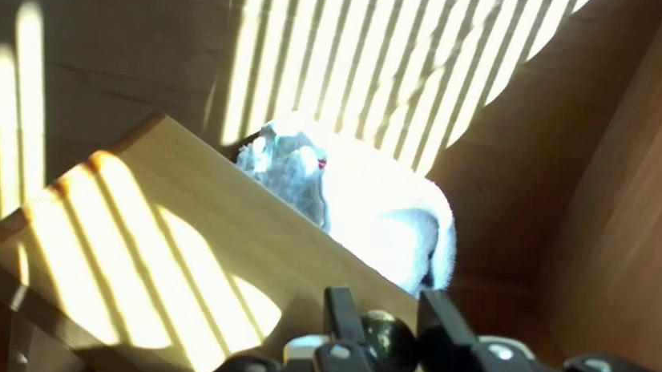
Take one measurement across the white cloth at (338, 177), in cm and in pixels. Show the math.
True size ≈ 13.9 cm
Edge pixels: (267, 124), (454, 264)
Apparent size = sqrt((454 - 267)^2 + (264 - 124)^2) = 234 px
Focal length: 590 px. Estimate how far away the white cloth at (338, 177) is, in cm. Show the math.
Depth = focal length * true size / apparent size = 590 * 13.9 / 234 = 35.0 cm
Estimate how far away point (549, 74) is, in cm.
34.5
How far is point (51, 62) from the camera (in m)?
0.322
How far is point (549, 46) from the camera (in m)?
0.336
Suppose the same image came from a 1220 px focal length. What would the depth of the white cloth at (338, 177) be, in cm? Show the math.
Depth = focal length * true size / apparent size = 1220 * 13.9 / 234 = 72.5 cm
